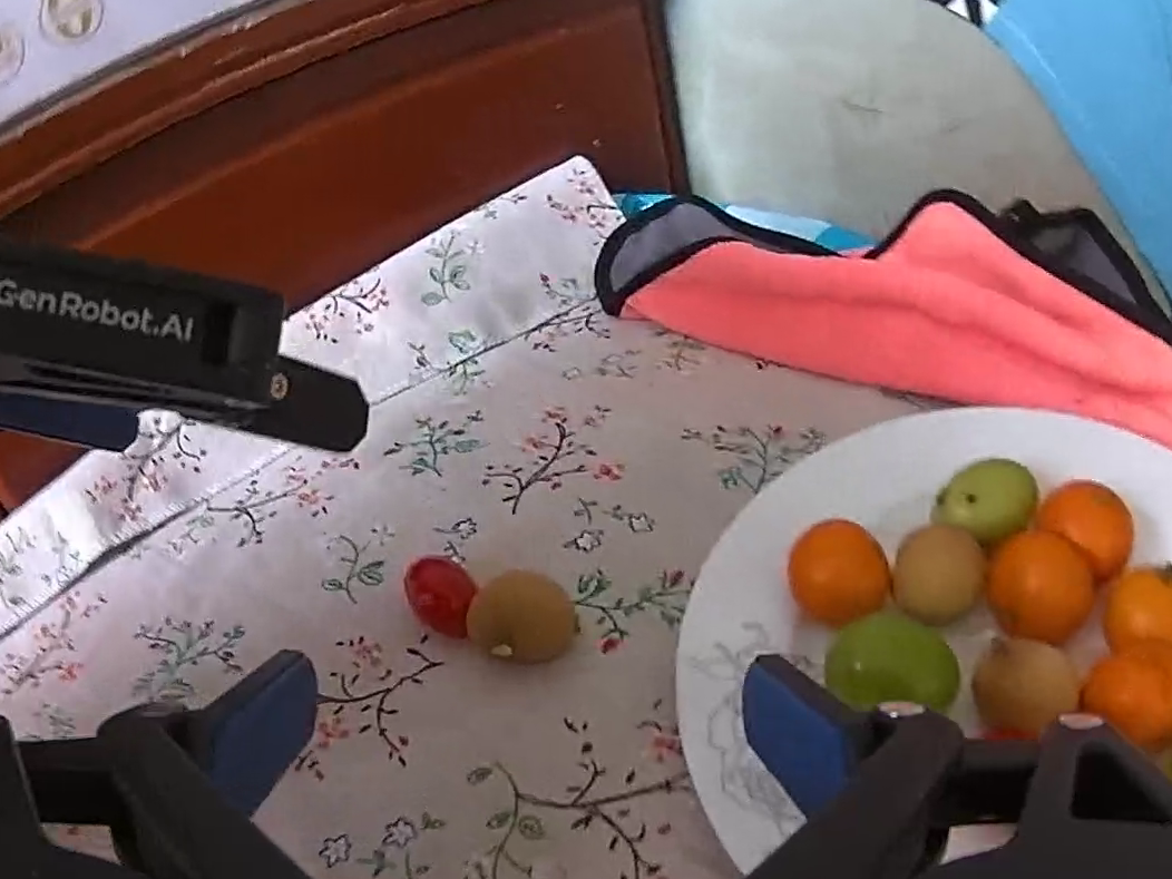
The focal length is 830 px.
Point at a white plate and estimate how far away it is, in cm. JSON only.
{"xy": [901, 468], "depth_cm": 25.1}
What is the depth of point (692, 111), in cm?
47.3
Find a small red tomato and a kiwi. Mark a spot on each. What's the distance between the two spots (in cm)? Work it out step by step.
Small red tomato: at (437, 588), depth: about 25.0 cm
Kiwi: at (524, 618), depth: about 23.0 cm
Gap across the image: about 2.7 cm
Depth gap = 25.0 - 23.0 = 2.0 cm
Straight-line distance = sqrt(gap across the image^2 + depth gap^2) = sqrt(2.7^2 + 2.0^2) = 3.4 cm
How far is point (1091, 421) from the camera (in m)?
0.238
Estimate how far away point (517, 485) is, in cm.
30.2
